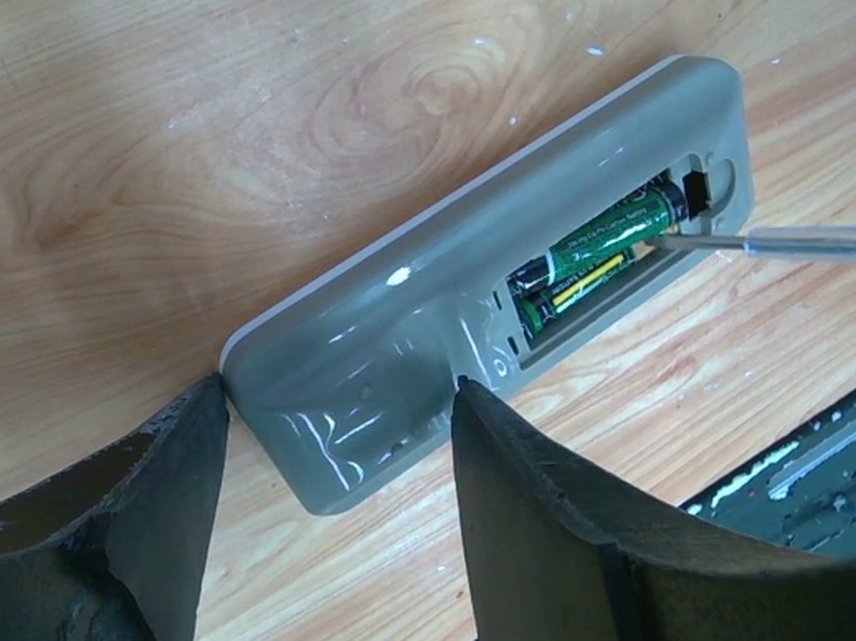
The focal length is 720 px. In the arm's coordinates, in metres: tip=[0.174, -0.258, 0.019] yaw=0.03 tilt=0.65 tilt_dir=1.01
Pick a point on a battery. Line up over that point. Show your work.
Battery: pixel (640, 217)
Where the gripper would land: (338, 394)
Offset right in the picture ≈ 0.067 m
Offset up in the picture ≈ 0.034 m
Picture right, in the arm's axes = (cos(yaw), sin(yaw)) = (cos(0.03), sin(0.03)) = (1.000, 0.030)
Picture up, in the arm's axes = (-sin(yaw), cos(yaw)) = (-0.030, 1.000)
Move = offset right · picture right + offset up · picture up = 0.067 · (1.000, 0.030) + 0.034 · (-0.030, 1.000) = (0.066, 0.036) m
New position = tip + move = (0.174, -0.258) + (0.066, 0.036) = (0.240, -0.222) m
Length of the move = √(0.066² + 0.036²) = 0.075 m
Lined up before the move (within 0.02 m)? 0.075 ≥ 0.02, so no
